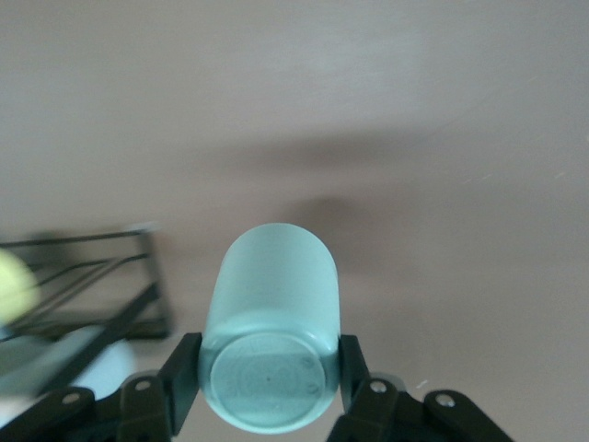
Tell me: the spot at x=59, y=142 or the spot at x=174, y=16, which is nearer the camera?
The spot at x=174, y=16.

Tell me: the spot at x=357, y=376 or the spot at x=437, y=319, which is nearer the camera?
The spot at x=357, y=376.

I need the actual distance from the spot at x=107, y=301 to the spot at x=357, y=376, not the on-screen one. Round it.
15 inches.

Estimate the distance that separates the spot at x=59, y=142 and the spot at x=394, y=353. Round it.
16 inches.

